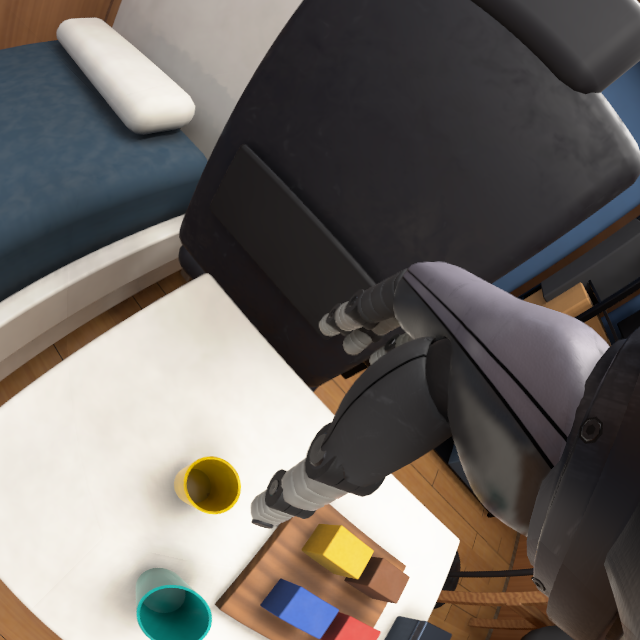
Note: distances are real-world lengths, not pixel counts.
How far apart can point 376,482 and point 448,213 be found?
0.345 meters

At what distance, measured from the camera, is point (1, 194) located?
0.411 metres

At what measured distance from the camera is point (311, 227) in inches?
17.50

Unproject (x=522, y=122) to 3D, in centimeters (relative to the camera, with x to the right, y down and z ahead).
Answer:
(21.8, -21.2, 25.3)

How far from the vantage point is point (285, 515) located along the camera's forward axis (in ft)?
0.374

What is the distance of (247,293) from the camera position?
24.18 inches

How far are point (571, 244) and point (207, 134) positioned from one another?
5.964 ft

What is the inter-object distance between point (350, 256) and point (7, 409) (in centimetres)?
48.1

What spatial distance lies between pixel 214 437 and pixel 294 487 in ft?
0.992

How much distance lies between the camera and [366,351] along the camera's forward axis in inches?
21.08

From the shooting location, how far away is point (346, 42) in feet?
0.968

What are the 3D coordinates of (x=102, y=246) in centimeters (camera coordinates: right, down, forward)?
(-59.4, -20.1, 72.6)

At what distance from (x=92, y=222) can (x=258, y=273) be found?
0.465 metres

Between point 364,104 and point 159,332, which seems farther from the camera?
point 159,332

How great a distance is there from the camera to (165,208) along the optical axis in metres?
0.836

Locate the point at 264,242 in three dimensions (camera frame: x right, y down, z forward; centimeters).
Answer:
(-8.9, -12.5, 50.4)

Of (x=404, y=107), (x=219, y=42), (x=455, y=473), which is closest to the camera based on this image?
(x=404, y=107)

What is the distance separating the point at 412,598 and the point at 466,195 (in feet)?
2.020

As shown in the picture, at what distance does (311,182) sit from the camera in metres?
0.427

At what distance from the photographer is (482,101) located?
0.865 feet

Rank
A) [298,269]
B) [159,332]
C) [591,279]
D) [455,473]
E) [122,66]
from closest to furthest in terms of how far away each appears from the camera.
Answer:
[159,332] → [298,269] → [122,66] → [591,279] → [455,473]

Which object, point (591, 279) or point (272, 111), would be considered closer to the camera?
point (272, 111)
